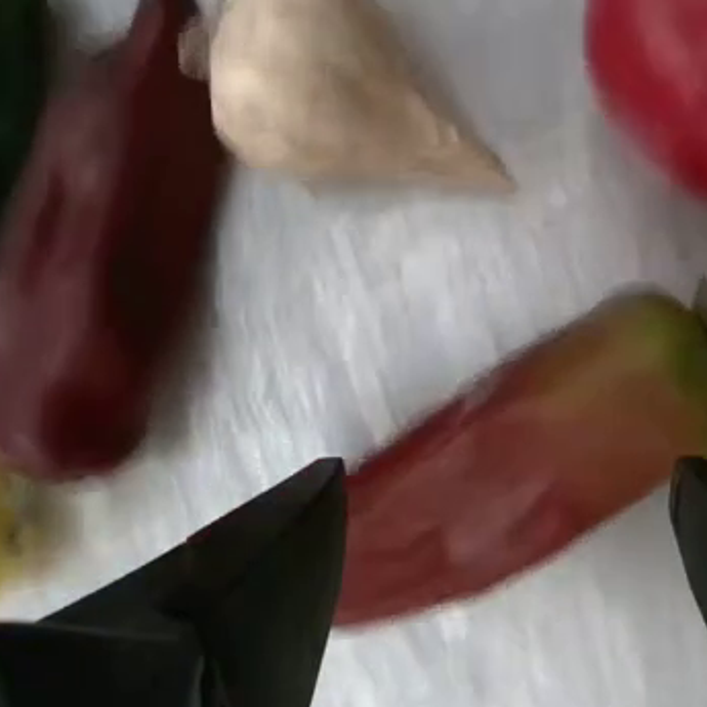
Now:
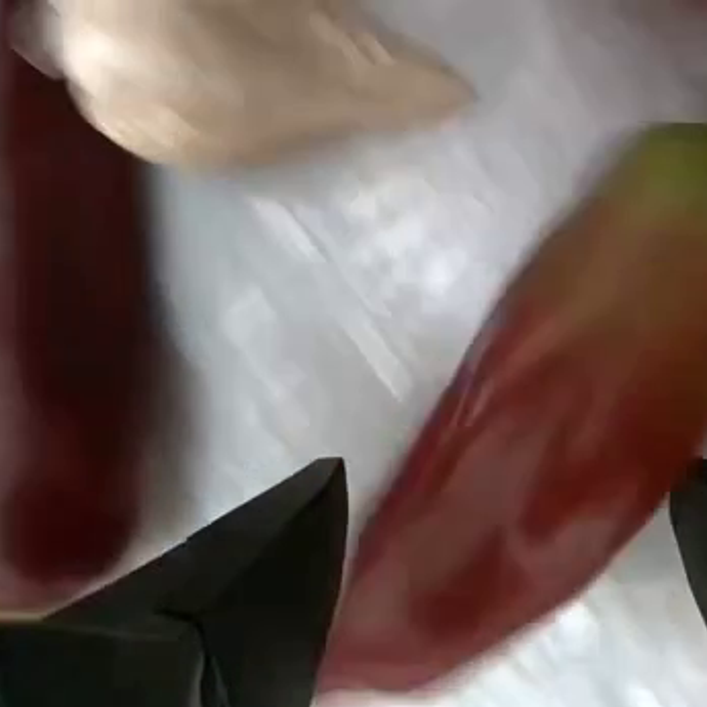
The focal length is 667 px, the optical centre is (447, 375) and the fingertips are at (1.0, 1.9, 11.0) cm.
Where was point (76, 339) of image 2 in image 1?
[142, 282]
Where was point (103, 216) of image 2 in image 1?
[189, 190]
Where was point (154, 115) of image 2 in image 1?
[269, 139]
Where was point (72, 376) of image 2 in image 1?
[131, 311]
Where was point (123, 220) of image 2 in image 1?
[204, 197]
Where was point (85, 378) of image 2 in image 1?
[140, 315]
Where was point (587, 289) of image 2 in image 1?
[566, 390]
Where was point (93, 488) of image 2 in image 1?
[116, 400]
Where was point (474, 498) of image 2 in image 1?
[432, 500]
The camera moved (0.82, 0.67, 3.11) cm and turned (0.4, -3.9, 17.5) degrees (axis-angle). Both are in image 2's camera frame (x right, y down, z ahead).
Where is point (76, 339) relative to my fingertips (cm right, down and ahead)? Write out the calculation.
Same point in image 1: (142, 282)
Lens distortion: small
Corrected for the turn = (142, 282) rotated by (-0.4, 3.9, -17.5) degrees = (182, 376)
Parallax in x = 182 - 76 = 106 px
Pixels from centre = 182 - 447 = -265 px
Depth = (focal length × move right - pixels from centre × move ahead) / parallax = (667 × 0.82 - (-265) × 3.11) / 106 = (546.94 - (-824.15)) / 106 = 1371.09 / 106 = 12.9 cm
Right of the camera = (x - centre x) × depth / focal length = (76 - 447) × 12.9 / 667 = -7.2 cm
Down from the camera = (y - centre y) × depth / focal length = (339 - 375) × 12.9 / 667 = -0.7 cm
Offset = (right, down, depth) - fingertips = (-7.2, -0.7, 12.9) - (1.0, 1.9, 11.0) = (-8.2, -2.6, 1.9) cm
Between the fingers? no
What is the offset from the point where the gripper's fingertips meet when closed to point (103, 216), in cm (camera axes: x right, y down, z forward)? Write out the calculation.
Same point in image 1: (189, 190)
Lens distortion: small
Corrected for the turn = (189, 190) rotated by (-0.4, 3.9, -17.5) degrees = (198, 277)
Parallax in x = 198 - 103 = 95 px
Pixels from centre = 198 - 447 = -249 px
Depth = (focal length × move right - pixels from centre × move ahead) / parallax = (667 × 0.82 - (-249) × 3.11) / 95 = (546.94 - (-774.39)) / 95 = 1321.33 / 95 = 13.9 cm
Right of the camera = (x - centre x) × depth / focal length = (103 - 447) × 13.9 / 667 = -7.2 cm
Down from the camera = (y - centre y) × depth / focal length = (216 - 375) × 13.9 / 667 = -3.3 cm
Offset = (right, down, depth) - fingertips = (-7.2, -3.3, 13.9) - (1.0, 1.9, 11.0) = (-8.2, -5.2, 2.9) cm
Between the fingers? no
